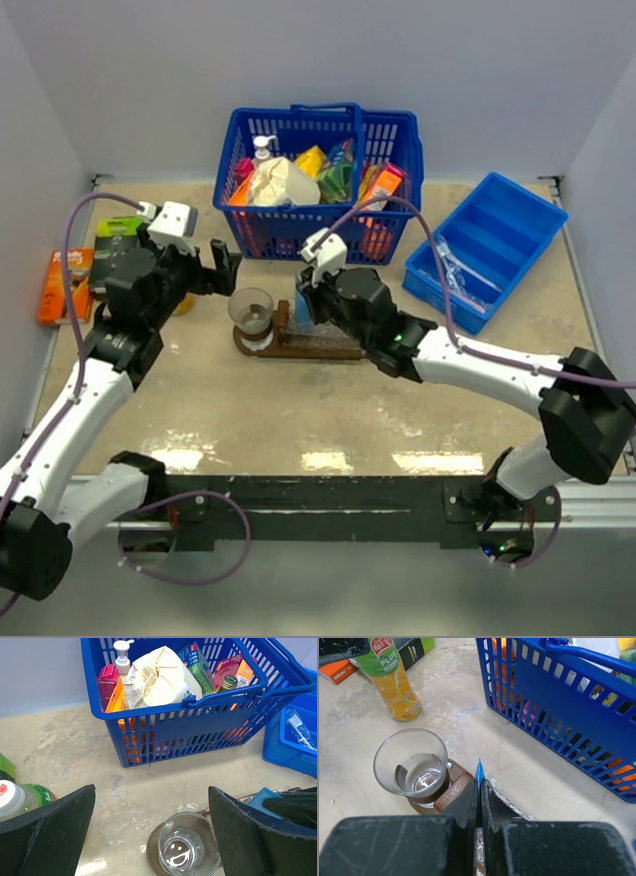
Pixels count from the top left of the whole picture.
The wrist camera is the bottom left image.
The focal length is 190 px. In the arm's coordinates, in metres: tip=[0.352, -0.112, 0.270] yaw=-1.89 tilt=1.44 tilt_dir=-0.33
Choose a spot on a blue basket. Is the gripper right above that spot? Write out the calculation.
Blue basket: at (198, 727)
Going straight down, the gripper lands at: (146, 846)
Error right in the image: about 0.089 m
Error up in the image: about 0.189 m
Image right, in the arm's axes = (cos(yaw), sin(yaw)) = (cos(-1.89), sin(-1.89)) = (-0.314, -0.949)
Image up, in the arm's axes = (-sin(yaw), cos(yaw)) = (0.949, -0.314)
Move = error right * image right + error up * image up = 0.089 * (-0.314, -0.949) + 0.189 * (0.949, -0.314) = (0.151, -0.144) m
Goal = tip + move = (0.352, -0.112) + (0.151, -0.144) = (0.503, -0.256) m
Length of the move = sqrt(0.151^2 + (-0.144)^2) = 0.209 m
Lined up (within 0.02 m)? 0.209 >= 0.02, so no
